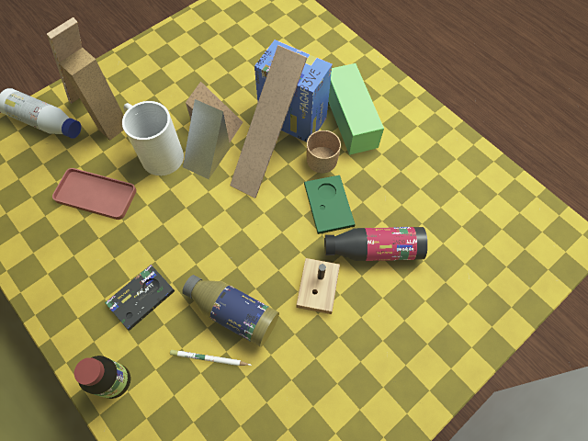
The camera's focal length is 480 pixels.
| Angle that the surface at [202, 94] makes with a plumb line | 47 deg |
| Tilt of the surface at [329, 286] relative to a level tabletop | 0 deg |
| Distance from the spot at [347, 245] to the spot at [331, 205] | 8.9 centimeters |
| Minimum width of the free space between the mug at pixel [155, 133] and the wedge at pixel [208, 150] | 0.5 centimeters |
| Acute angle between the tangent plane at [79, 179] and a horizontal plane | 0 deg |
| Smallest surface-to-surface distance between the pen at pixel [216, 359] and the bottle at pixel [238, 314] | 2.8 centimeters |
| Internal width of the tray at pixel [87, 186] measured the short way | 5.7 centimeters |
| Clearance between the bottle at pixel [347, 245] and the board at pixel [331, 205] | 1.7 centimeters |
